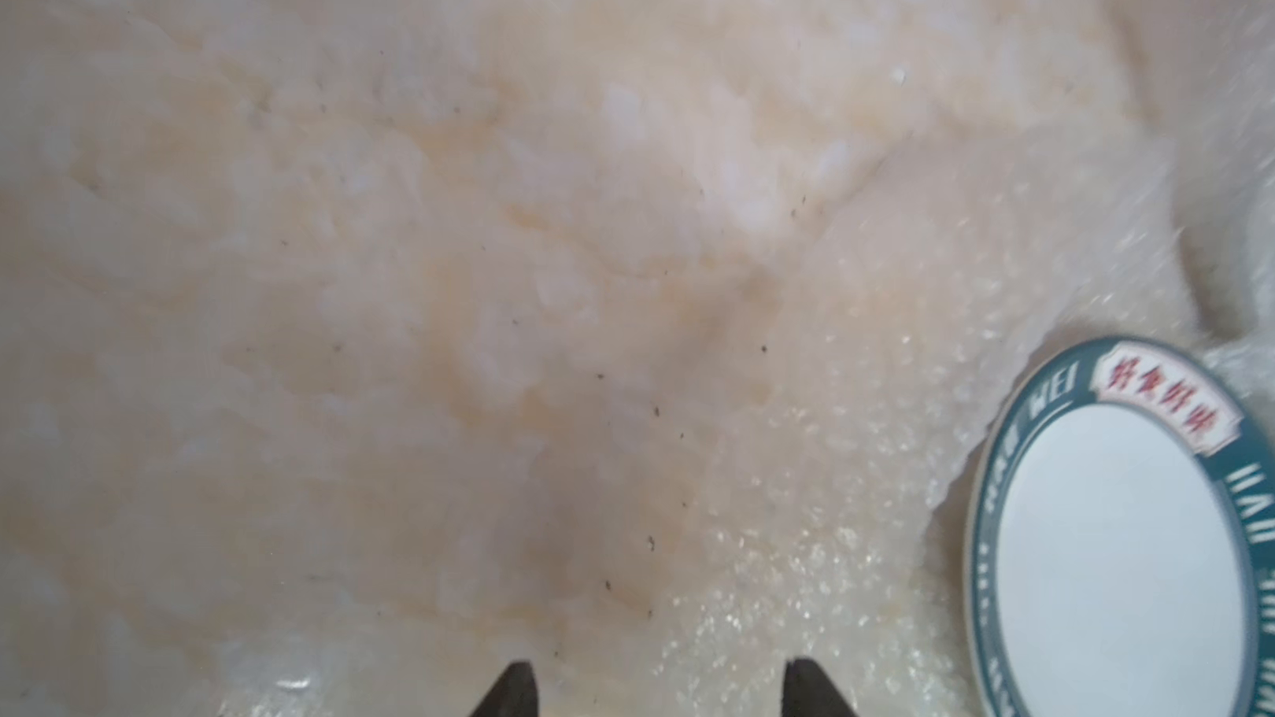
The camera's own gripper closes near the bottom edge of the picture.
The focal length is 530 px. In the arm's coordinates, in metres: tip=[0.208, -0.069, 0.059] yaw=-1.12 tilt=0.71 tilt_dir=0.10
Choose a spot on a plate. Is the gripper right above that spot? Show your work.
Plate: pixel (1128, 596)
Where the gripper would land: (595, 618)
Error right in the image ≈ 0.202 m
Error up in the image ≈ -0.005 m, ignoring height (the point only appears above the landing spot because of the viewpoint)
Image right, in the arm's axes = (cos(yaw), sin(yaw)) = (cos(-1.12), sin(-1.12)) = (0.436, -0.900)
Image up, in the arm's axes = (-sin(yaw), cos(yaw)) = (0.900, 0.436)
Move = error right × image right + error up × image up = 0.202 × (0.436, -0.900) + (-0.005) × (0.900, 0.436) = (0.084, -0.184) m
New position = tip + move = (0.208, -0.069) + (0.084, -0.184) = (0.292, -0.253) m
Length of the move = √(0.084² + (-0.184)²) = 0.202 m
Lined up (within 0.02 m)? 0.202 ≥ 0.02, so no
